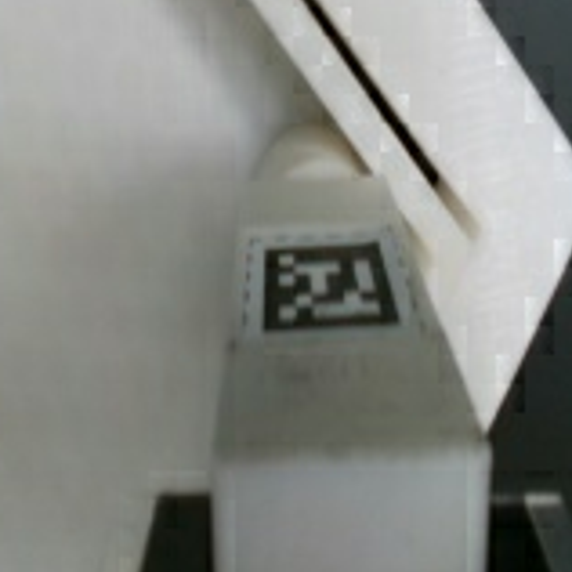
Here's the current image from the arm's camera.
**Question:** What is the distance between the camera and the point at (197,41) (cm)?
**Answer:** 14 centimeters

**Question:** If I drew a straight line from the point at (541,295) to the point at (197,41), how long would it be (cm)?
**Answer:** 9 centimeters

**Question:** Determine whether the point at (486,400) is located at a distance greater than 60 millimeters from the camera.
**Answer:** yes

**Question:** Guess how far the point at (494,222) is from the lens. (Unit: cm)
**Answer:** 13 centimeters

